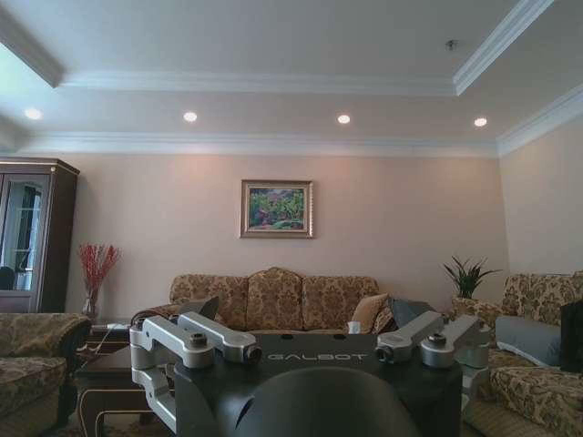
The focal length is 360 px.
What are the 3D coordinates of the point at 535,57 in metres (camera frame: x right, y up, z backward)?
(1.826, 1.206, -2.576)

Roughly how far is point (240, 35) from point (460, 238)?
3.04 m

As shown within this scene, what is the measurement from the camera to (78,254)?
3.72 meters

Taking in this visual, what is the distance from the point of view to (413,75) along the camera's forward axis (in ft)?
9.86

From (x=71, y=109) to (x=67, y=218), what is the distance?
1090 millimetres

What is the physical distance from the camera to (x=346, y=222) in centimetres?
388.4

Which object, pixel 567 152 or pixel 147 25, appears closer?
pixel 147 25

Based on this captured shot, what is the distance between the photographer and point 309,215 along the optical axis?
3860 millimetres

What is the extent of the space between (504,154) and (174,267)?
387.3 cm

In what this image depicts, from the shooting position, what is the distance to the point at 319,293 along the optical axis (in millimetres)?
3435

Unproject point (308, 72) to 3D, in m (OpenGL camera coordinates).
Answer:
(0.185, 1.253, -2.968)

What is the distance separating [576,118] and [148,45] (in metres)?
3.62

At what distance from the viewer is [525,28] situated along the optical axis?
2.27 meters

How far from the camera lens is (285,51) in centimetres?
269.2

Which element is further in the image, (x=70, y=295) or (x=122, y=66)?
(x=70, y=295)

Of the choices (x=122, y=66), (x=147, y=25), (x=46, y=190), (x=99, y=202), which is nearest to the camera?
(x=147, y=25)

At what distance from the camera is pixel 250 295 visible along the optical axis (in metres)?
3.45

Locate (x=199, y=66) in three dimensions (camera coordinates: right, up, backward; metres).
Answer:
(-0.708, 1.267, -2.875)

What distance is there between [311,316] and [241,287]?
730 millimetres

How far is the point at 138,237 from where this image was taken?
12.358 ft

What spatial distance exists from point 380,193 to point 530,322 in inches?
82.80

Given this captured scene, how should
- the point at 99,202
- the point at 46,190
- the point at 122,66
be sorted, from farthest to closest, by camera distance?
the point at 99,202 > the point at 46,190 > the point at 122,66
